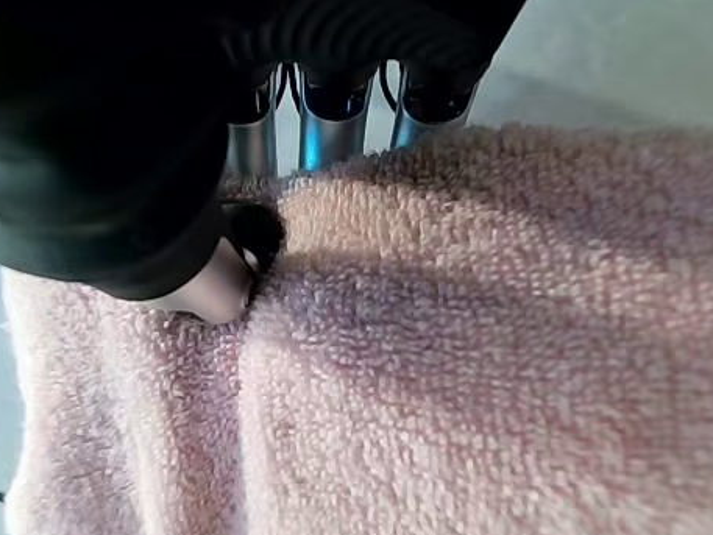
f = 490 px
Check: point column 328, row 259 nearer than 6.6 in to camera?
yes
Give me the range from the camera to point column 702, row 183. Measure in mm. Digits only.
125
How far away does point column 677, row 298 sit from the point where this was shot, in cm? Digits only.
12.2
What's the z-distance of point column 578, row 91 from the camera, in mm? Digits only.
268
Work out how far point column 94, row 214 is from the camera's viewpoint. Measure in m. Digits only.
0.061
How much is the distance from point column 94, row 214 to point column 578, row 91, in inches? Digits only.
10.4
